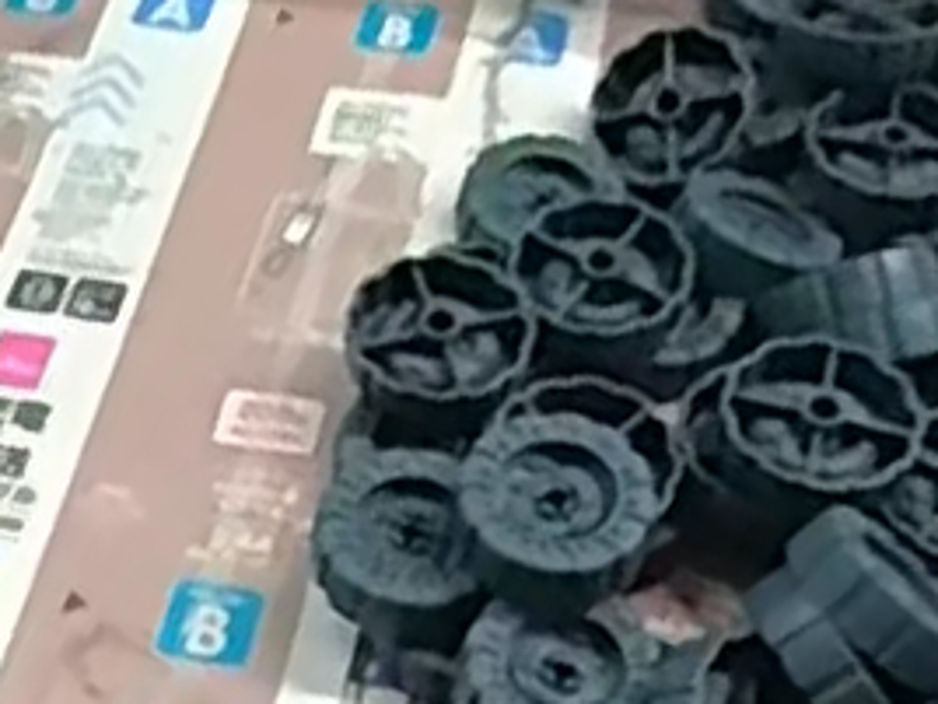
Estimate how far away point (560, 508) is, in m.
0.397
